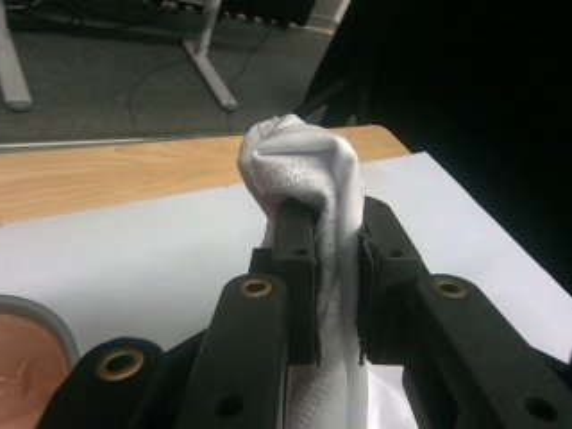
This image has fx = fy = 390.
Question: Need depth of point (75, 108) from the camera.
Answer: approximately 51.5 in

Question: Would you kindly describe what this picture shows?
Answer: A black robotic gripper is holding a crumpled white cloth above a wooden table partly covered by a white sheet, with a round grey-rimmed object at the left edge and a grey floor with table legs behind.

Question: The white cloth located at (308, 165) is how far from point (447, 324)?
Answer: approximately 2.1 in

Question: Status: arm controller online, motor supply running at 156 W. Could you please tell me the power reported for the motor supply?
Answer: The motor supply is reported to be running at 156 W.

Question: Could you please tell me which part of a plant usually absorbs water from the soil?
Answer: The roots usually absorb water from the soil.

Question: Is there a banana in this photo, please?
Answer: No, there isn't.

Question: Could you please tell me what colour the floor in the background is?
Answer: The floor in the background is dark grey.

Question: What's the camera-distance offset of point (283, 36) beyond the white cloth located at (308, 165)?
Answer: approximately 90.1 in

